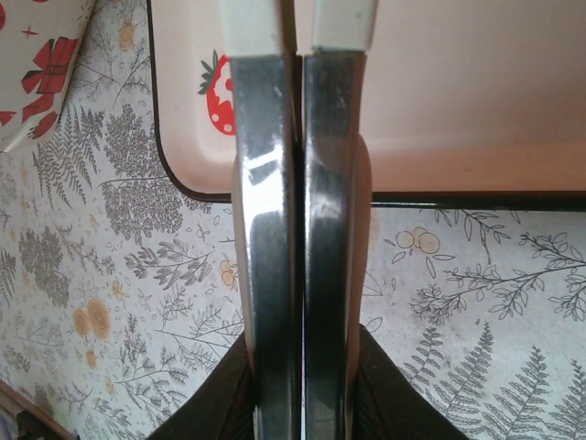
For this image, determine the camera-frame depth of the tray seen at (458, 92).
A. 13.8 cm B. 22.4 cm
A
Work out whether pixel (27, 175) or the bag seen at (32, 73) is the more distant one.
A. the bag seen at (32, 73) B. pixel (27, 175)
B
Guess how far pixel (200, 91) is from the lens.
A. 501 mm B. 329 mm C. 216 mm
C
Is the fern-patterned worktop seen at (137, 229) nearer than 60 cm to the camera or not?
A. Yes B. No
A
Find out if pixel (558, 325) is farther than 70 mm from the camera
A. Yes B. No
A
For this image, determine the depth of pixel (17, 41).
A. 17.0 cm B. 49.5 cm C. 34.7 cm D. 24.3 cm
D
